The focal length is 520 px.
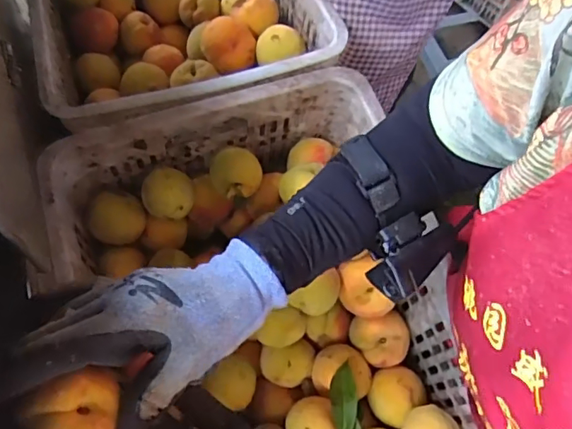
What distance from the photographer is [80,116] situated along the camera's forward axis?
0.542 metres

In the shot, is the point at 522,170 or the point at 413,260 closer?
the point at 522,170

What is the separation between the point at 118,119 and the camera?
557 millimetres

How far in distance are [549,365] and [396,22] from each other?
50.0 centimetres

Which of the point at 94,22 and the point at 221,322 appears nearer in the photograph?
the point at 221,322

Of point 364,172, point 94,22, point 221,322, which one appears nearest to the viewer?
point 221,322

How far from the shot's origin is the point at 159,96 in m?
0.551

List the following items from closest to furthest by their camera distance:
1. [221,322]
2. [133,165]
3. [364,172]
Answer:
1. [221,322]
2. [364,172]
3. [133,165]

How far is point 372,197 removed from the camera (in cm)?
38.4

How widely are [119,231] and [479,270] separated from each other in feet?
1.358

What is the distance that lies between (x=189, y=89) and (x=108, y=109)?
0.091m

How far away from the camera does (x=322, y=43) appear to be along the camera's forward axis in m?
0.658

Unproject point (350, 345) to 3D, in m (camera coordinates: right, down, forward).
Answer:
(0.073, 0.153, 0.643)

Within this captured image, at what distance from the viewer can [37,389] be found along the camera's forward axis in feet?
0.939

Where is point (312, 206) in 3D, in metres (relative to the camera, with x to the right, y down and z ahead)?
(0.018, -0.007, 0.379)

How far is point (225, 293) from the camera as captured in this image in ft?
1.083

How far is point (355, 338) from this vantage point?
25.03 inches

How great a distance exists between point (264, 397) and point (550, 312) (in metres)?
0.430

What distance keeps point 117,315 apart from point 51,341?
38mm

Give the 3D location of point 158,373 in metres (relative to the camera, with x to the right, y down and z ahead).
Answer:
(-0.075, 0.092, 0.307)

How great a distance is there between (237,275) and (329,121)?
0.354 meters

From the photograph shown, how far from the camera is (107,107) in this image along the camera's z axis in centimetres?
54.3
